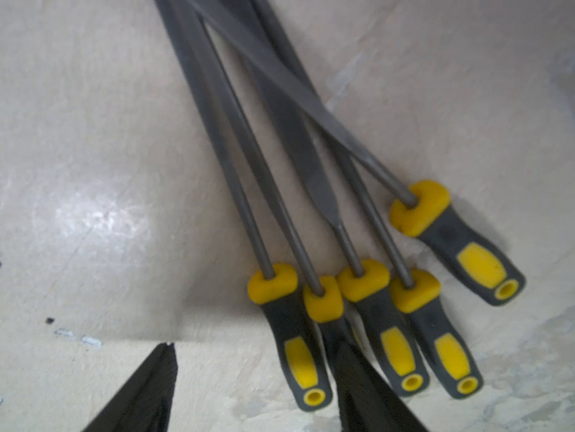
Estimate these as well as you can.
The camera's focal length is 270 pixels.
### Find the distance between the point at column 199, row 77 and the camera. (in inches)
2.7 in

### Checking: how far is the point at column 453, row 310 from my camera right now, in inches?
5.0 in

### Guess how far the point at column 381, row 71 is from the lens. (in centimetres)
8.0 cm

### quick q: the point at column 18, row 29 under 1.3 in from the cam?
no

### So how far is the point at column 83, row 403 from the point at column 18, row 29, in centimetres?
12.8 cm

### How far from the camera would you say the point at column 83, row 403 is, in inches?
4.1 in

